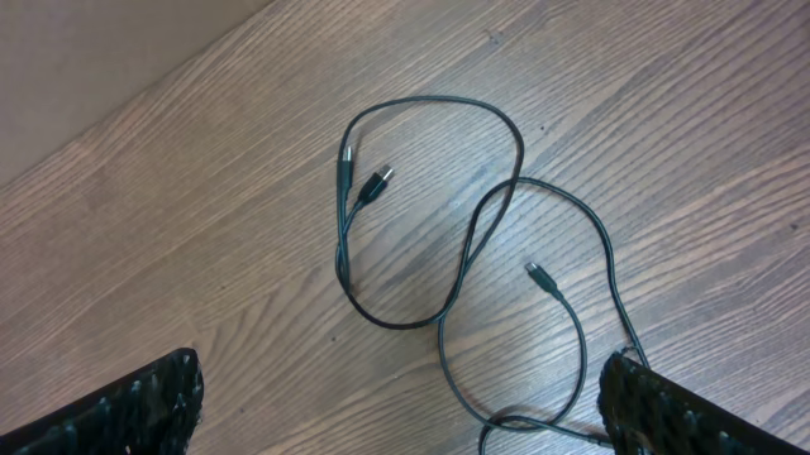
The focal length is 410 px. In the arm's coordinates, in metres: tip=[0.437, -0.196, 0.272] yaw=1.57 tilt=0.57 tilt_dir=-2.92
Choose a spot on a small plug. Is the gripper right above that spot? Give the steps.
Small plug: at (375, 185)
Where the gripper would land: (447, 295)
Gap right in the image ~ -0.065 m
Gap up in the image ~ 0.099 m
Image right, in the arm's axes = (cos(yaw), sin(yaw)) = (cos(1.57), sin(1.57)) = (0.001, 1.000)
Image up, in the arm's axes = (-sin(yaw), cos(yaw)) = (-1.000, 0.001)
Move = gap right * image right + gap up * image up = -0.065 * (0.001, 1.000) + 0.099 * (-1.000, 0.001) = (-0.099, -0.065) m
New position = tip + move = (0.437, -0.196) + (-0.099, -0.065) = (0.338, -0.261) m
Distance to move = sqrt((-0.099)**2 + (-0.065)**2) = 0.118 m
Lined up (within 0.02 m)? 0.118 >= 0.02, so no
